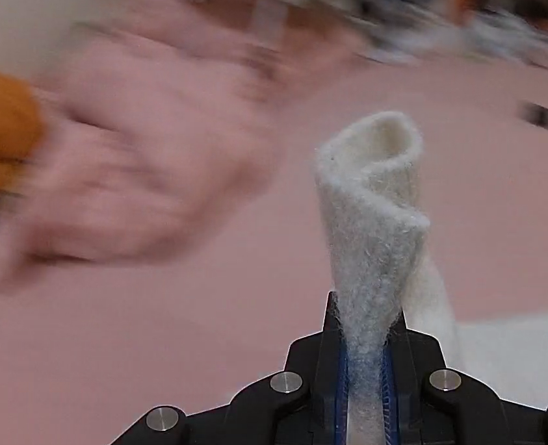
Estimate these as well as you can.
In terms of distance to the camera, between the point at (103, 372) and the point at (19, 271) the larger belongs to the point at (19, 271).
The photo places the point at (130, 173) at a depth of 52.7cm.
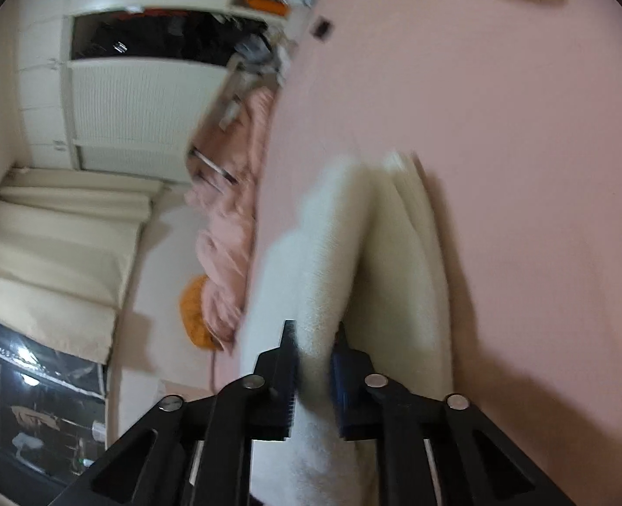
In terms of distance to the camera, between the point at (225, 425) and the point at (250, 53) the larger belongs to the point at (250, 53).
The photo places the point at (452, 127) at a depth of 12.6cm.
